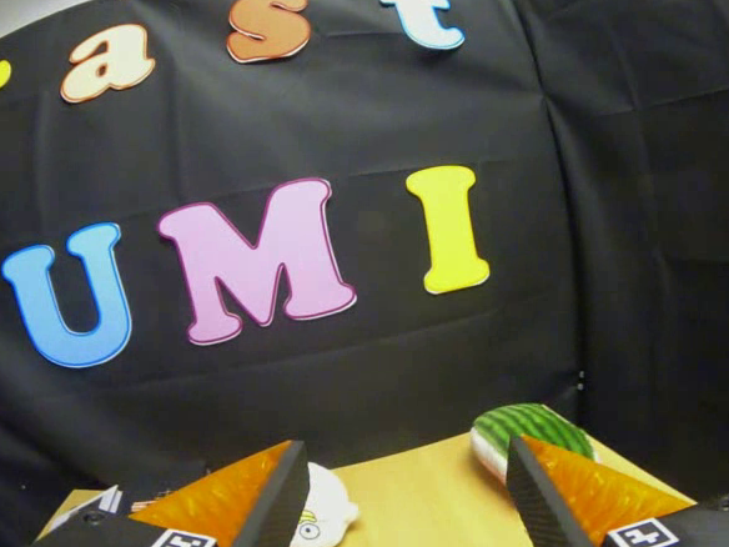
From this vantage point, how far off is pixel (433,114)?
About 91.1 cm from the camera.
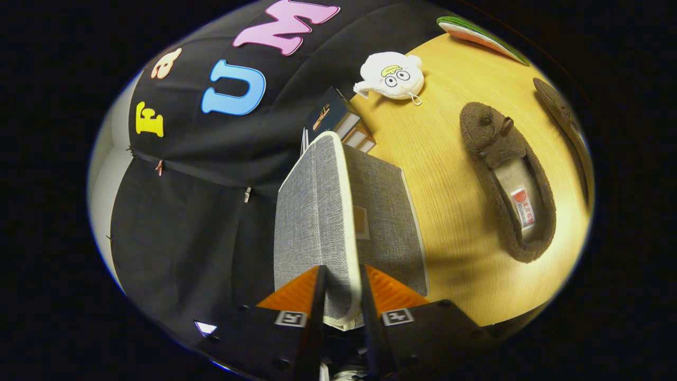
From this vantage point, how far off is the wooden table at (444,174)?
About 26.2 cm from the camera.
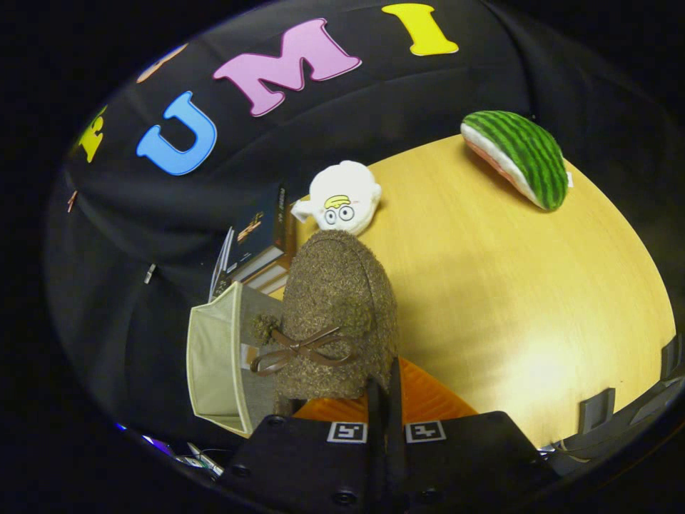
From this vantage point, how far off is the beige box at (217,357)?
About 40.2 cm from the camera.
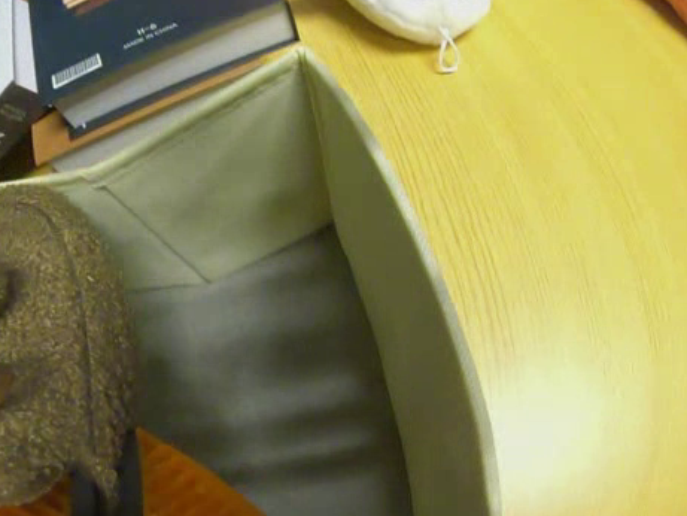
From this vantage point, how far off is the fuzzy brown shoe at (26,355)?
About 10.8 cm from the camera.
